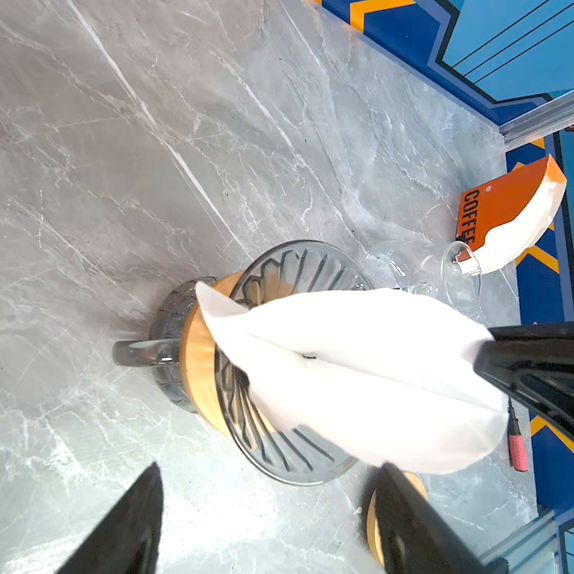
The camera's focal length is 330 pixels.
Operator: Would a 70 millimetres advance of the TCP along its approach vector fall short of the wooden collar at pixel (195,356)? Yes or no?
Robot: Yes
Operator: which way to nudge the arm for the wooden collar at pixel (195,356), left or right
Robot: Left
